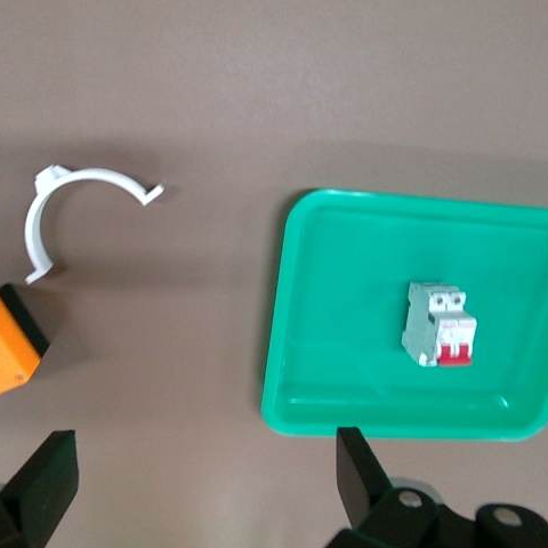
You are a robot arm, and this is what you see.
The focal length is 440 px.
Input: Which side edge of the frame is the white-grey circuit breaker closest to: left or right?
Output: right
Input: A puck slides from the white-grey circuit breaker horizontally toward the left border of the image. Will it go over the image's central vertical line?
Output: yes
